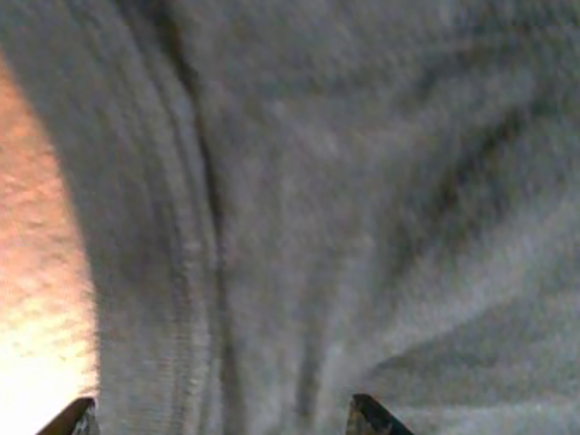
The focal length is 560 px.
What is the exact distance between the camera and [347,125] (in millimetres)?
115

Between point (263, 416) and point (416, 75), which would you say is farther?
point (263, 416)

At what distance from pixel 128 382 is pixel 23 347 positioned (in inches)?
0.96

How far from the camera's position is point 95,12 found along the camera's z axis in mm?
96

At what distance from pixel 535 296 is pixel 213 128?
8.3 centimetres

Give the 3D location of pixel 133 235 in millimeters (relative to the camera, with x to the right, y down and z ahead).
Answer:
(-32, 4, 112)

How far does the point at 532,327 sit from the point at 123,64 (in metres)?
0.109

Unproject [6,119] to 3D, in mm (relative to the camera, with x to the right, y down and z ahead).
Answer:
(-53, -18, 99)

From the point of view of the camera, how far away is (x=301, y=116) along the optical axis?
11.2 centimetres

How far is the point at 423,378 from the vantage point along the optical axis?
0.452 feet

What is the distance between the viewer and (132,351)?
121 mm

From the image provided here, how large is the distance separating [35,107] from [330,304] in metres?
0.074

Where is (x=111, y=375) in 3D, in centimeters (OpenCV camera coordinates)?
(-4.1, 3.6, 12.3)

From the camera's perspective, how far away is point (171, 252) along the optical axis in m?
0.115

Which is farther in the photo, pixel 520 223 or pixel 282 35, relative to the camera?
pixel 520 223

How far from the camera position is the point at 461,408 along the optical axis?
5.63 inches

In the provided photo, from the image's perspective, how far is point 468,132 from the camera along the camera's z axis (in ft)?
0.392

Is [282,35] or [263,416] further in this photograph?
[263,416]

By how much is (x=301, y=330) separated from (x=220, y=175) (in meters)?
0.041

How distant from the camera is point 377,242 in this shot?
123 millimetres
